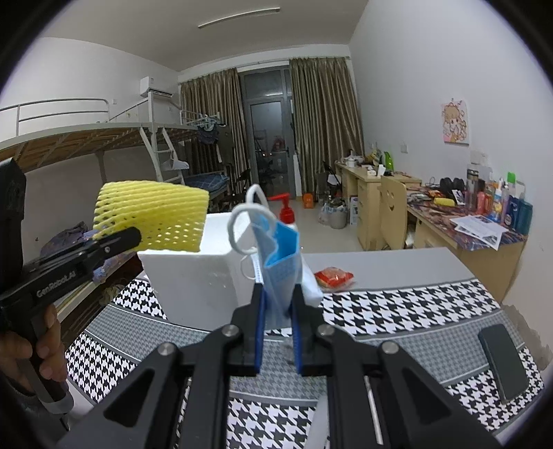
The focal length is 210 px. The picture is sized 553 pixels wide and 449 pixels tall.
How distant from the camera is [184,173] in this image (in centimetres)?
378.9

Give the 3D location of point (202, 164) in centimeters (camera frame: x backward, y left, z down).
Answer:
(-383.1, 147.9, -140.0)

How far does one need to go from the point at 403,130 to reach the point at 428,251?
192.6 centimetres

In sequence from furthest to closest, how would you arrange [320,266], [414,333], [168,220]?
1. [320,266]
2. [414,333]
3. [168,220]

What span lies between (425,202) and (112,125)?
2218mm

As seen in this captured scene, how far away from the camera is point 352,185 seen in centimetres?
249.8

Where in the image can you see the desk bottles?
[498,204]

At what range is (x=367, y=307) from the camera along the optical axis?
35.8 centimetres

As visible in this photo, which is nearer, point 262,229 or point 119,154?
point 262,229

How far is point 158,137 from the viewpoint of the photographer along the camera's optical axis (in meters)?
2.153

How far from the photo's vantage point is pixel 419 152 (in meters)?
1.526

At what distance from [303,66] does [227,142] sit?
79.25 inches

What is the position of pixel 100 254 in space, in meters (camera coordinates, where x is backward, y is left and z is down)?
(-0.119, 0.134, 0.014)

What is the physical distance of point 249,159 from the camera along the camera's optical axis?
12.637ft

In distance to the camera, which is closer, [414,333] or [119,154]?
[414,333]

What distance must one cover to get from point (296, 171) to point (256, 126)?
46.41 inches

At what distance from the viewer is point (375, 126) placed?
2546 mm

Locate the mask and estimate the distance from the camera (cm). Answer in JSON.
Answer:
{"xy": [280, 266], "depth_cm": 9.7}

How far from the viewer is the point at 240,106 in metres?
3.366
